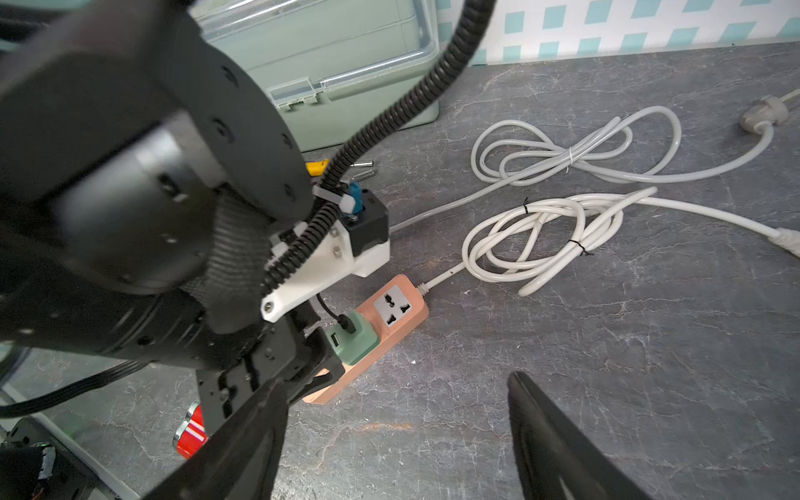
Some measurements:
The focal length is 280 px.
Robot, how far are your fingertips from the mint-green plastic plug adapter? Reply in plain English.
Approximately 19.1 cm.
